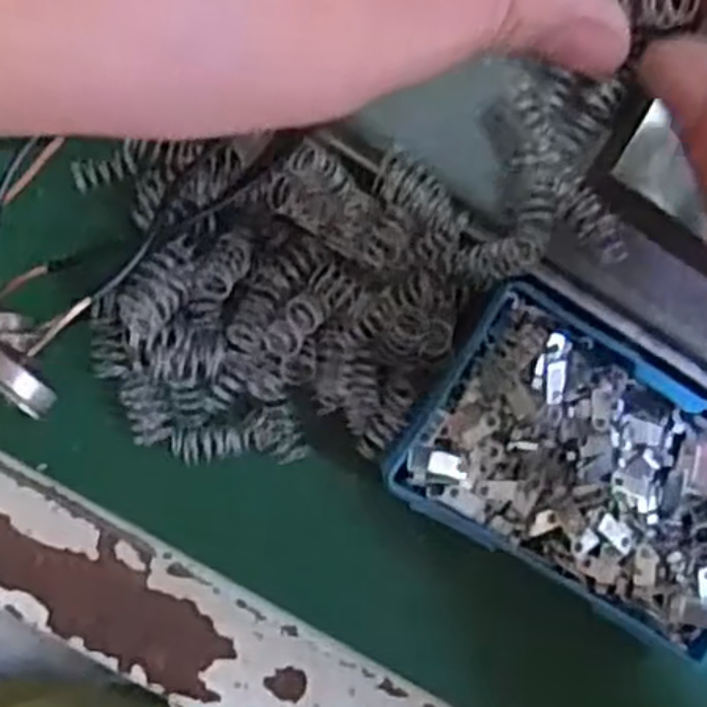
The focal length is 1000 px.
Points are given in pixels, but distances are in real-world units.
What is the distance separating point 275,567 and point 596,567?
0.099m

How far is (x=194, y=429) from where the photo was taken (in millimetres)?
298

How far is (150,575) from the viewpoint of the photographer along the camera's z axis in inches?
11.84

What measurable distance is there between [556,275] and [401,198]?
0.160 ft

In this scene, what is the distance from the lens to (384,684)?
12.19 inches

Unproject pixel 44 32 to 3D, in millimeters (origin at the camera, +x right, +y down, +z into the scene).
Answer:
(-40, -42, 134)

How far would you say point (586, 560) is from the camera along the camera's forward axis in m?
0.298

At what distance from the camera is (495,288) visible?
0.285 meters

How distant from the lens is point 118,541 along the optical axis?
0.987 feet

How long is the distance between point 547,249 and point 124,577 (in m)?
0.157

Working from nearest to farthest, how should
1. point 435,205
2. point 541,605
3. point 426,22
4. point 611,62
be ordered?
point 426,22 → point 611,62 → point 435,205 → point 541,605

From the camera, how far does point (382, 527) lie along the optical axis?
1.024 feet

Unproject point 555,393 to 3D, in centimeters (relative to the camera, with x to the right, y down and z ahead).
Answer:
(6.0, 1.2, 29.4)

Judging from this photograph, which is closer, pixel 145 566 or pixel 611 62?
pixel 611 62

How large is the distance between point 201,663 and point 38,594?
0.053 m

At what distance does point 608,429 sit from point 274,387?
101 millimetres

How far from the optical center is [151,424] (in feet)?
0.971

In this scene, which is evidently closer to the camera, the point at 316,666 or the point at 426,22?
the point at 426,22

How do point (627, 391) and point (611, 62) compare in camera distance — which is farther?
point (627, 391)

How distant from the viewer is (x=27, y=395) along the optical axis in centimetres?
23.5

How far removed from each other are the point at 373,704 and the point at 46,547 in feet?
0.363

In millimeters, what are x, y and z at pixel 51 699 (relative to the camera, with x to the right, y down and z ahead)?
(-113, 130, 376)

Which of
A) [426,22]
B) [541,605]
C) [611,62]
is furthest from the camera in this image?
[541,605]
